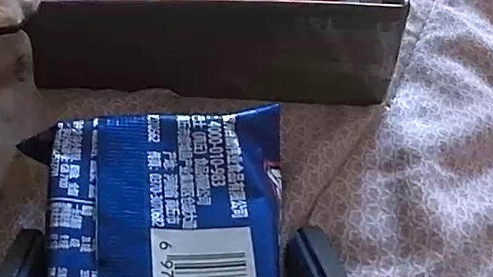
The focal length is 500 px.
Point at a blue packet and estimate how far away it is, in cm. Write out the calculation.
Position in the image: (170, 217)
Opposite edges: (47, 247), (281, 229)
Apparent span = √((281 − 47)² + (247 − 229)²) = 235 px
Real span ≈ 5.1 cm
Distance = focal length × real span / apparent span = 500 × 5.1 / 235 = 10.9 cm
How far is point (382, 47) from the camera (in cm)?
14.1
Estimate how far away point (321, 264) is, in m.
0.10
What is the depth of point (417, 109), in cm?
14.8
